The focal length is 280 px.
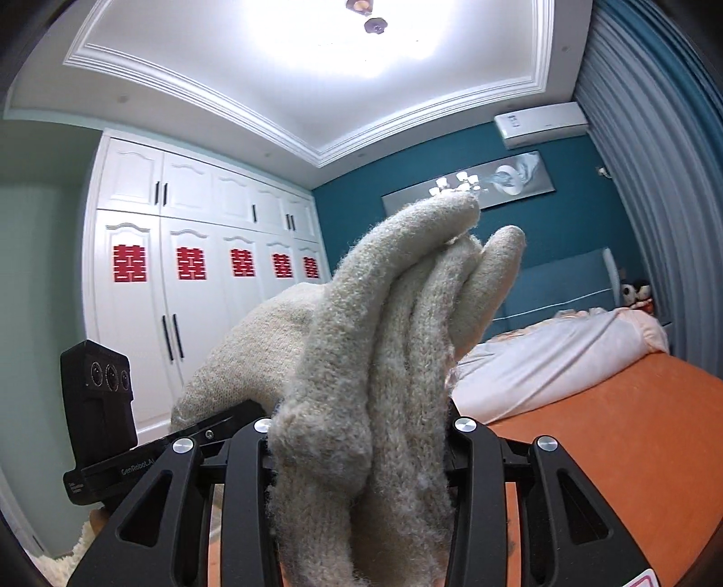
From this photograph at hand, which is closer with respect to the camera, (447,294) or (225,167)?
(447,294)

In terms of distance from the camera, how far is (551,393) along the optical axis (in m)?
1.005

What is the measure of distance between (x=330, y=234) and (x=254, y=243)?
3.017 ft

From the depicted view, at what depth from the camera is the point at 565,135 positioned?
1.661 metres

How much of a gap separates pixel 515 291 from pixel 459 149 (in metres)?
1.323

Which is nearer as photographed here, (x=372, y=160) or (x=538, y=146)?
(x=538, y=146)

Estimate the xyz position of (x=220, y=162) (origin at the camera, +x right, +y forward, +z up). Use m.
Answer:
(-1.035, 1.651, 1.018)

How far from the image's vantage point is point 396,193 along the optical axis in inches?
92.67

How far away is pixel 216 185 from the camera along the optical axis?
5.257ft

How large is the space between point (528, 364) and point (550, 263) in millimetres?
1037

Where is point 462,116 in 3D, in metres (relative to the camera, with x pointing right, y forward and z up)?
(0.836, 1.888, 1.589)

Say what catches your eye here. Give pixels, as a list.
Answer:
- orange cover [610,429]

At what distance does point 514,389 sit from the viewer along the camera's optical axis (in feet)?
3.516

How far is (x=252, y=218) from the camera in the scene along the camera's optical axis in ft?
6.187

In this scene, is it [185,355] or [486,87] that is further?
[486,87]

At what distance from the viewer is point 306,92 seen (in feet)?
5.219

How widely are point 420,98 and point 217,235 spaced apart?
6.333 ft

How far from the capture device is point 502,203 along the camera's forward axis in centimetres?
198.2
